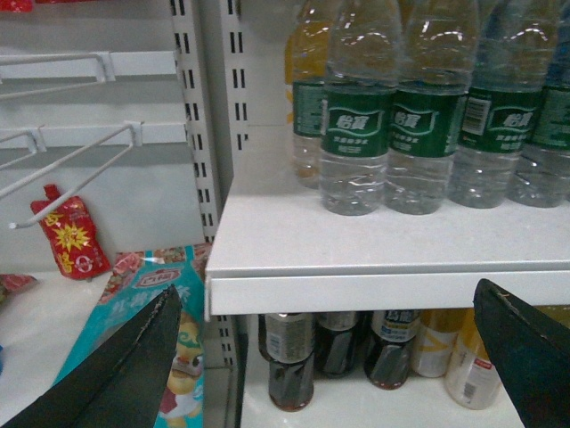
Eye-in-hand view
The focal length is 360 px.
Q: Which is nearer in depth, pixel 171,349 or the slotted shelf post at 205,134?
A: It looks like pixel 171,349 is nearer.
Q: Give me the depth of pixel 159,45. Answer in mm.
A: I'd say 505 mm.
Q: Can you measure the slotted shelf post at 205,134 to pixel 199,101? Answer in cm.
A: Roughly 5.3 cm.
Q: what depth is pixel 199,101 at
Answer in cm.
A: That's 55.6 cm.
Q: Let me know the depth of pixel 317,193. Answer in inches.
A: It's roughly 15.8 in from the lens.
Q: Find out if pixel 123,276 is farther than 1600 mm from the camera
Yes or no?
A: No.
